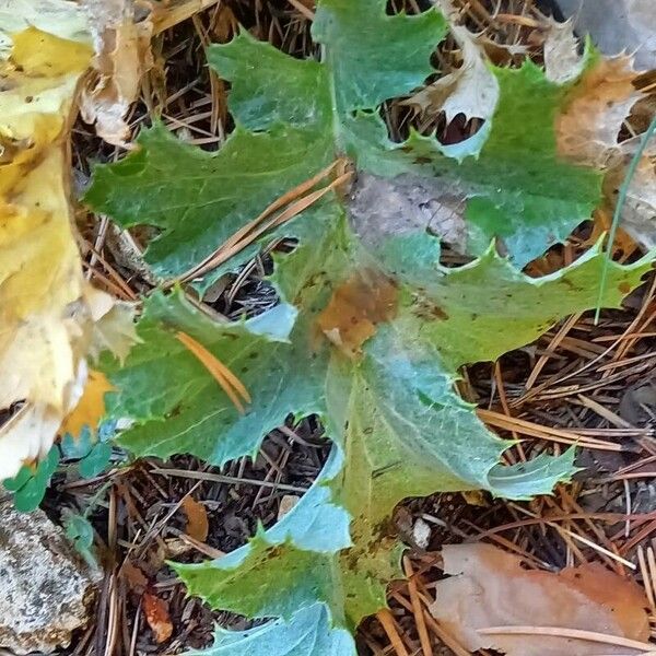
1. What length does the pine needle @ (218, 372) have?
Roughly 3.2 centimeters.
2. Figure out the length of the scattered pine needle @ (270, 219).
Roughly 7.3 centimeters.
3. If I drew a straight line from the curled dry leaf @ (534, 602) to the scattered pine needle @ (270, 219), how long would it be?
Roughly 17.2 centimeters.
